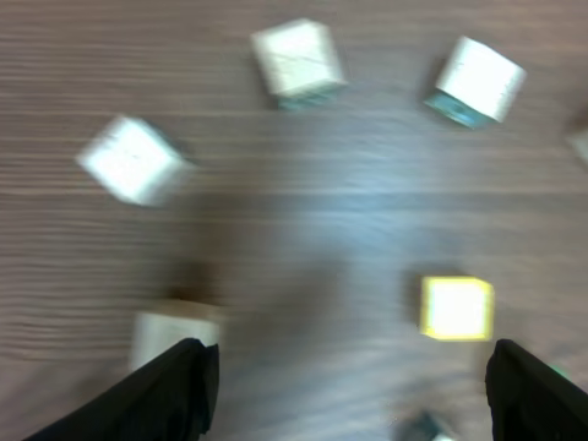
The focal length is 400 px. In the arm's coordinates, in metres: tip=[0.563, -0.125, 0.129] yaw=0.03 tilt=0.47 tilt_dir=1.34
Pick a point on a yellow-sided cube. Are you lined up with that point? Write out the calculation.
Yellow-sided cube: pixel (457, 298)
Going straight down, the gripper lands at: (306, 279)
Offset right in the picture: about 0.074 m
Offset up in the picture: about -0.006 m
Picture right, in the arm's axes = (cos(yaw), sin(yaw)) = (cos(0.03), sin(0.03)) = (1.000, 0.030)
Picture up, in the arm's axes = (-sin(yaw), cos(yaw)) = (-0.030, 1.000)
Move = offset right * picture right + offset up * picture up = 0.074 * (1.000, 0.030) + (-0.006) * (-0.030, 1.000) = (0.074, -0.004) m
Target = tip + move = (0.563, -0.125) + (0.074, -0.004) = (0.637, -0.129) m
Distance to move = sqrt(0.074^2 + (-0.004)^2) = 0.074 m
Lined up (within 0.02 m)? 0.074 >= 0.02, so no
